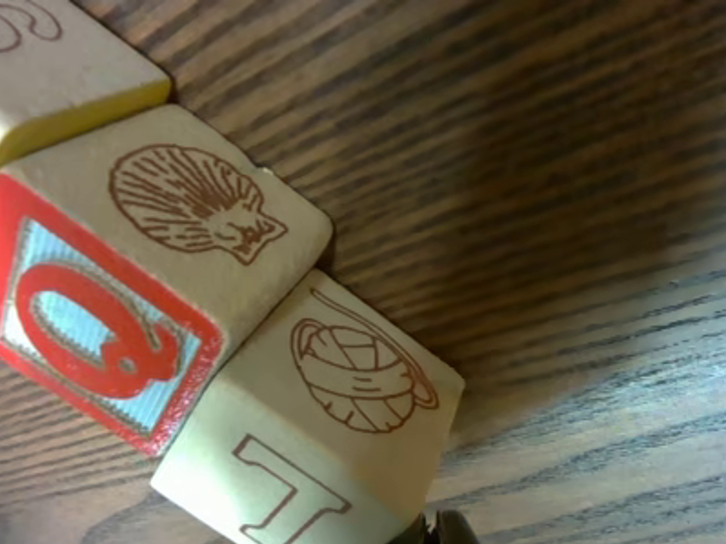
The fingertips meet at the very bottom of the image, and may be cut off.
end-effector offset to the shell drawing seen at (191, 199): 0.030 meters left, then 0.055 meters up, then 0.003 meters forward
